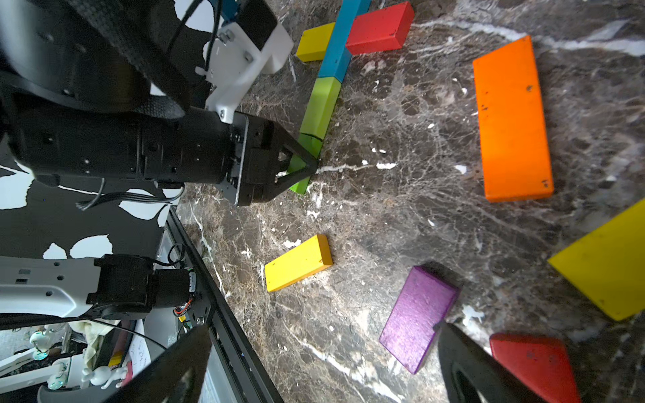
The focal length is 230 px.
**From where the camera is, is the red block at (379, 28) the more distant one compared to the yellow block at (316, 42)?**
No.

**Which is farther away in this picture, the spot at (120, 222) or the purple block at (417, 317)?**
The spot at (120, 222).

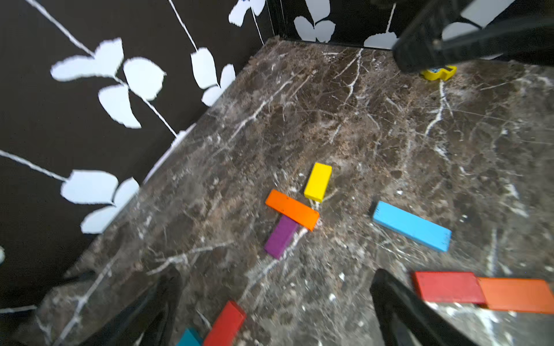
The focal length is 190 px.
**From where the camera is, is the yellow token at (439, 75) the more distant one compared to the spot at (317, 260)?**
Yes.

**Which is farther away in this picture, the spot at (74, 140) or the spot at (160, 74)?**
The spot at (160, 74).

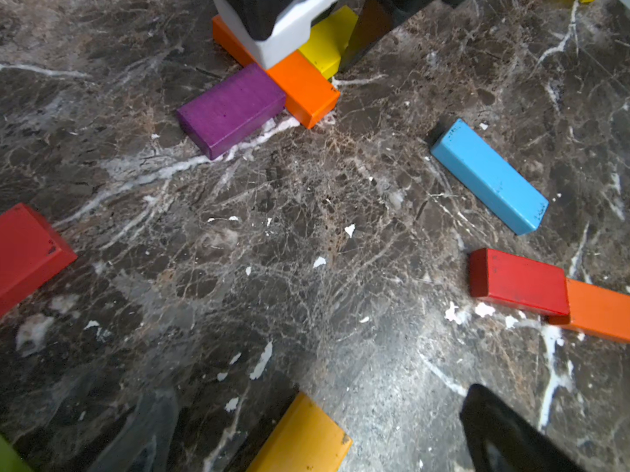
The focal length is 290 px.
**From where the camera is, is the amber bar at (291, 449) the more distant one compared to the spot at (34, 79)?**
No.

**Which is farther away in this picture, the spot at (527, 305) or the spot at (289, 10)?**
The spot at (527, 305).

